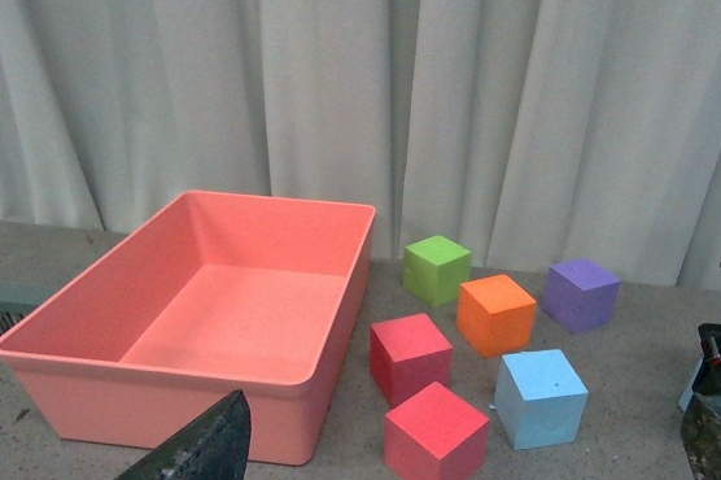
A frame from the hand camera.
Input: need width of the smooth blue block located at 540,392
I need it in mm. Digits only.
Output: 86
Input: So how far away from us is the salmon bin in this picture? I need it in mm. Digits only.
Output: 638
Input: Tell me the distance from the viewpoint to the smooth blue block located at 540,392. I need it in mm. Digits only.
Output: 430
